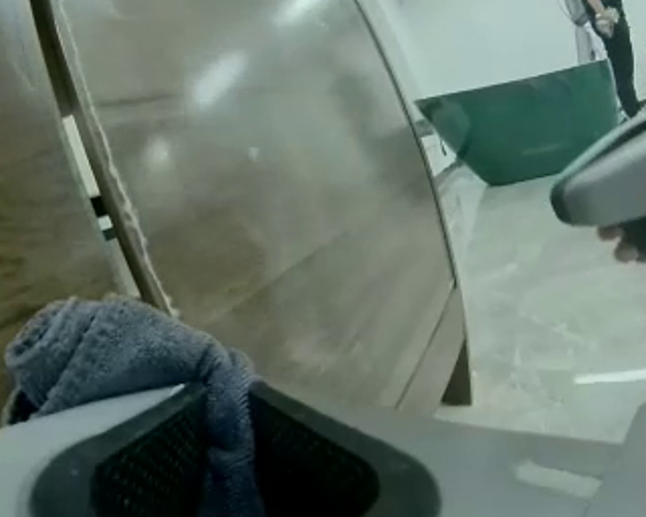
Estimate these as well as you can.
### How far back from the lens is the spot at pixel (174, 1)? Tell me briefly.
0.11 m or so.

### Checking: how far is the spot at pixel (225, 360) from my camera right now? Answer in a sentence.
I'd say 0.10 m.

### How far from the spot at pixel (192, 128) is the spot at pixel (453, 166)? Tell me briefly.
Close to 3.24 m.

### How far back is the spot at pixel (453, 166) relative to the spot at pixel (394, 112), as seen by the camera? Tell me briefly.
2.63 m behind.

